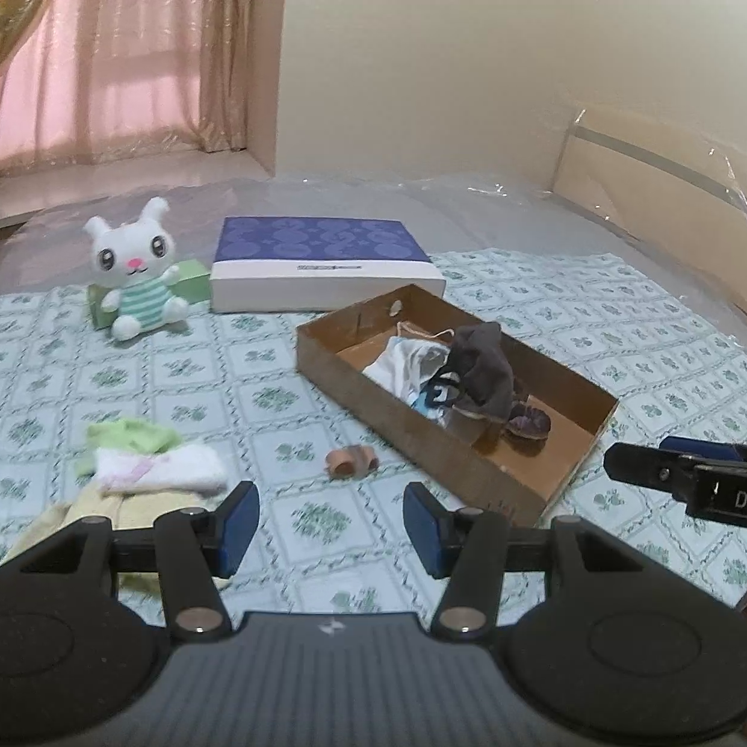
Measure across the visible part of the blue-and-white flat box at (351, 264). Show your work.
True size ≈ 35.1 cm
Edges: (212, 264), (433, 264)
Apparent size = 433 − 212 = 221 px
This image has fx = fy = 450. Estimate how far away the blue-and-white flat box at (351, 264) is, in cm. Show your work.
Depth = focal length × true size ÷ apparent size = 450 × 35.1 ÷ 221 = 71.5 cm
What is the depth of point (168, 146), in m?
1.79
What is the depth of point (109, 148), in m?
1.68
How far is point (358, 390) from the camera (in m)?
0.47
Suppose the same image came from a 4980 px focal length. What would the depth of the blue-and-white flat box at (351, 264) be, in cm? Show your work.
Depth = focal length × true size ÷ apparent size = 4980 × 35.1 ÷ 221 = 790.9 cm
